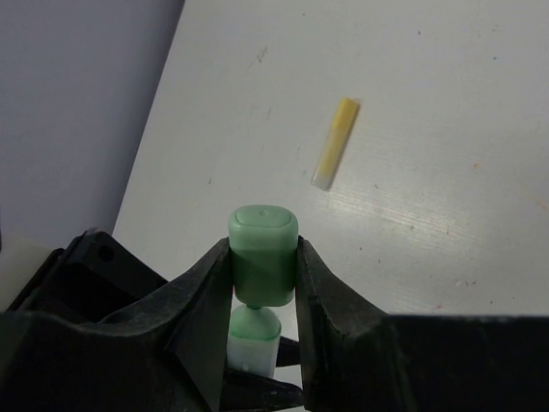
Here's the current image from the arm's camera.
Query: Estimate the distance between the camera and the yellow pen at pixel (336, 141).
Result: ~47.6 cm.
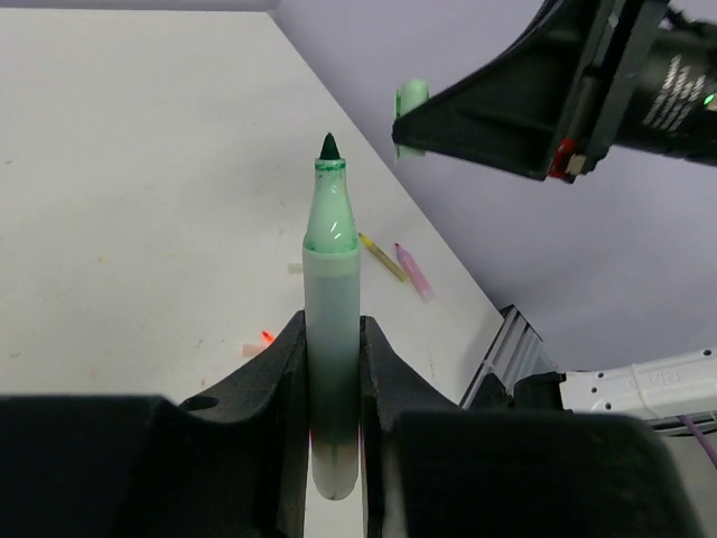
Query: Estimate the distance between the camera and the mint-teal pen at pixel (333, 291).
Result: ~10.7 cm.
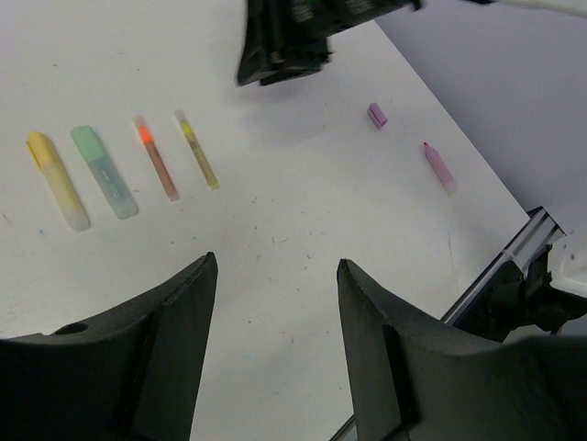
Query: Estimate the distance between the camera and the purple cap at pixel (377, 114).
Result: ~61.3 cm.
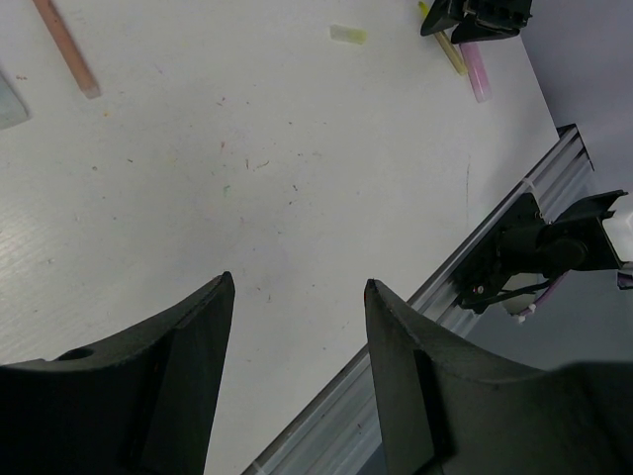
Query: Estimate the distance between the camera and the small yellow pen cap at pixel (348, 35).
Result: ~41.6 cm.
